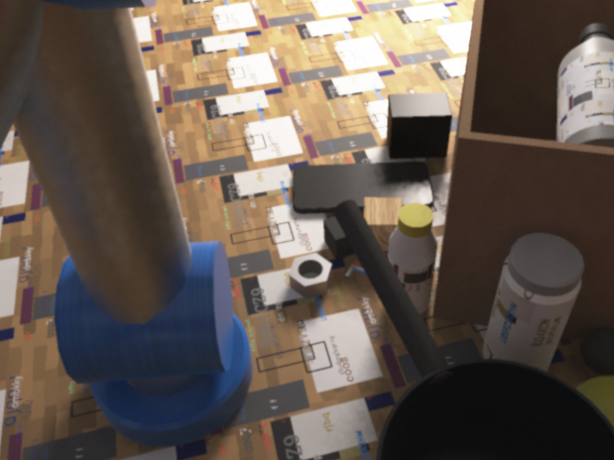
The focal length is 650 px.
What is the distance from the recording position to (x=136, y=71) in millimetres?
369

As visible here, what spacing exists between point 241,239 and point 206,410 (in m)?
0.223

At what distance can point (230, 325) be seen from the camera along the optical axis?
0.549 m

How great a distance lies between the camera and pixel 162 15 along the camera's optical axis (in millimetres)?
1061

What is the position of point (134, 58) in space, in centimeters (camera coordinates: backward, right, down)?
(-36.5, -9.6, -9.5)

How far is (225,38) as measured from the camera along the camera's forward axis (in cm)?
100.3

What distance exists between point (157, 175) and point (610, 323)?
0.414m

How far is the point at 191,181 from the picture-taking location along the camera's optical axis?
0.775m

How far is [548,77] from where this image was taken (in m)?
0.727

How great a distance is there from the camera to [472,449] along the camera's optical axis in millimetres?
522

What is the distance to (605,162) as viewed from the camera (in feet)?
1.462

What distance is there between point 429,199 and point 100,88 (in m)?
0.447

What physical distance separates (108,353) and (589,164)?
37.1cm

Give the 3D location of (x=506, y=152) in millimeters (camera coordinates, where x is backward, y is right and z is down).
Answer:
(-460, 144, -56)

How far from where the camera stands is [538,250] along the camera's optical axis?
48.9 cm

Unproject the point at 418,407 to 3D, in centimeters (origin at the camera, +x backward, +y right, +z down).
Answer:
(-49.0, 8.5, 13.6)
